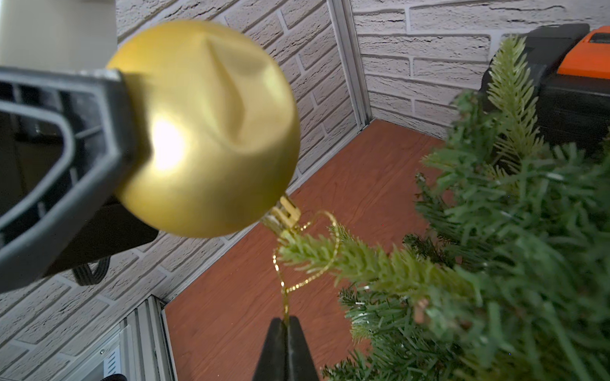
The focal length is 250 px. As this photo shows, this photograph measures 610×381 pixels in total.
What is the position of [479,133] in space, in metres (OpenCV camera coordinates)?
(0.058, -0.018, 0.090)

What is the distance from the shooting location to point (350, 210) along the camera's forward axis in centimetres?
54.7

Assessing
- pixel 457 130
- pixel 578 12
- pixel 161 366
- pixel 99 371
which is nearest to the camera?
pixel 457 130

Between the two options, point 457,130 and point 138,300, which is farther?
point 138,300

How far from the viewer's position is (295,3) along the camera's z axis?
54.3cm

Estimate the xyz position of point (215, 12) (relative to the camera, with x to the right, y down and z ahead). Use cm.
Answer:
(-17.2, -31.4, 46.7)

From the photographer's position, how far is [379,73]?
1.861 feet

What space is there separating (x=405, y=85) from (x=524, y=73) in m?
0.398

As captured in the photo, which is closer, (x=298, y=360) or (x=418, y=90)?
(x=298, y=360)

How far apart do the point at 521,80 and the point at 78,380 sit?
0.892m

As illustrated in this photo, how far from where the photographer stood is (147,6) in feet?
1.322

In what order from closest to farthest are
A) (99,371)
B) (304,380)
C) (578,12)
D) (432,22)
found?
(304,380)
(578,12)
(432,22)
(99,371)

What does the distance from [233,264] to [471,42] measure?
1.900 feet

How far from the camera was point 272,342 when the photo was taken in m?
0.079

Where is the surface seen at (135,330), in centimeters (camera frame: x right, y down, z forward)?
(-40.0, 30.7, 57.2)

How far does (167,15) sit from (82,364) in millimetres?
754

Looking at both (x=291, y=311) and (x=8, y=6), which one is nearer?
(x=8, y=6)

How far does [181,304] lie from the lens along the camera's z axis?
0.564 metres

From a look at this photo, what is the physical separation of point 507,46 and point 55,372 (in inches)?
37.73

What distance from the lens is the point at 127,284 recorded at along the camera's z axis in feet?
1.878

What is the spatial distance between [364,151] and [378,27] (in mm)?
248

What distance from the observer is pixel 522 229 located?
0.084 m

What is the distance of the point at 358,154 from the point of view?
0.643 meters
